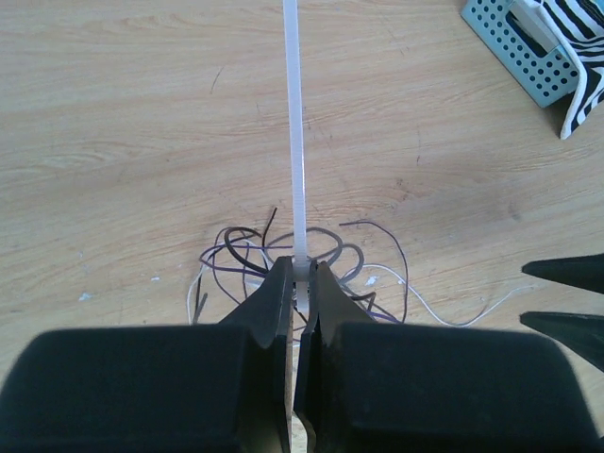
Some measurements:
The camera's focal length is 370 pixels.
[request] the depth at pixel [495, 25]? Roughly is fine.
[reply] ~0.52m
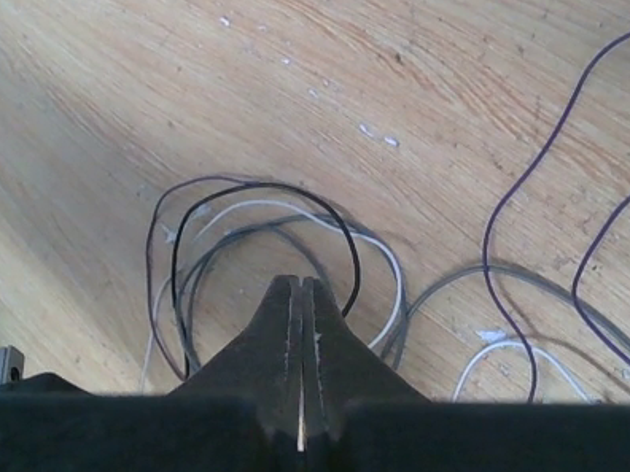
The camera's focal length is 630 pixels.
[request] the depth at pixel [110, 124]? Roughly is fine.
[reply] ~0.41m
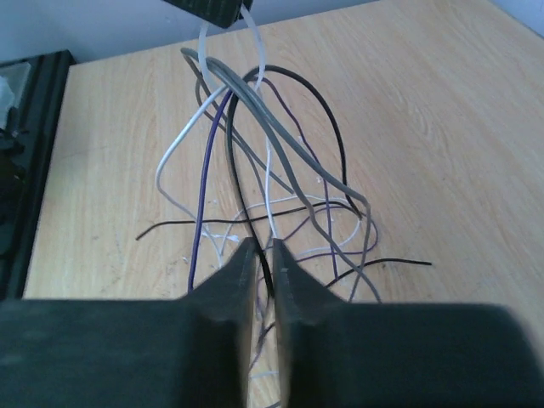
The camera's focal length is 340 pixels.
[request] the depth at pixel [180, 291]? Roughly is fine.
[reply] ~0.30m
